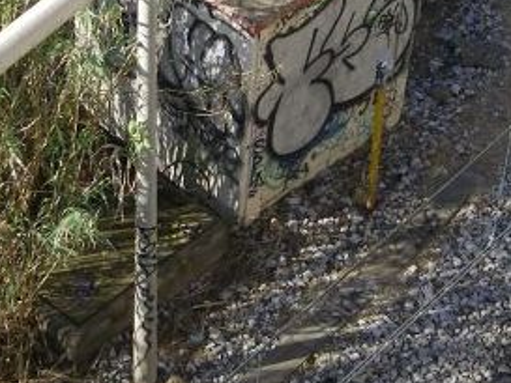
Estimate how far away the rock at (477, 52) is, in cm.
1080.5
